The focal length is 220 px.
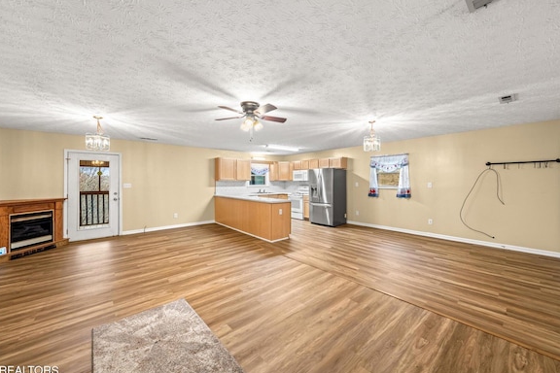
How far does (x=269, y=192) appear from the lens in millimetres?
8480

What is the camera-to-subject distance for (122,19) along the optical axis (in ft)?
4.59

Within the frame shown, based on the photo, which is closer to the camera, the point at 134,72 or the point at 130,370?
the point at 130,370

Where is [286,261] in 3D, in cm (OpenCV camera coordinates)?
(11, 125, 376)

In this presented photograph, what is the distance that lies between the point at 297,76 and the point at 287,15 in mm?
820

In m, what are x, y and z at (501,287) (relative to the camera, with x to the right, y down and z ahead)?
(2.79, 1.26, 2.82)

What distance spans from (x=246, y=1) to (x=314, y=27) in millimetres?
479

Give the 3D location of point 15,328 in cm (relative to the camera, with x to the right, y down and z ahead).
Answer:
(-243, 130, 211)

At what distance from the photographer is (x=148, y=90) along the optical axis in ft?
8.31

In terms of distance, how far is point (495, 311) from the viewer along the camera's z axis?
2.31 m

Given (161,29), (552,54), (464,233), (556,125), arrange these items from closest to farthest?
(161,29) < (552,54) < (556,125) < (464,233)

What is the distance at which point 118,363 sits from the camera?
1718mm

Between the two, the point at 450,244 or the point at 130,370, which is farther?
the point at 450,244

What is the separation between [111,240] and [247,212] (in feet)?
10.2

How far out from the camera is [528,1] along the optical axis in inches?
49.2

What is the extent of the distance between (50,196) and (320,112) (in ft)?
19.3

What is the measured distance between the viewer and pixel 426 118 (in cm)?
371

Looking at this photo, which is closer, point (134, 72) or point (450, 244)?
point (134, 72)

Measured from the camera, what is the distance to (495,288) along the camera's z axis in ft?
9.09

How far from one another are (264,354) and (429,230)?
5.10 m

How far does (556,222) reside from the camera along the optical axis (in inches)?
151

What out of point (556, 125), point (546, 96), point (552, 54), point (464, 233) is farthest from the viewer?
point (464, 233)

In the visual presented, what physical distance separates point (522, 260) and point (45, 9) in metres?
6.31
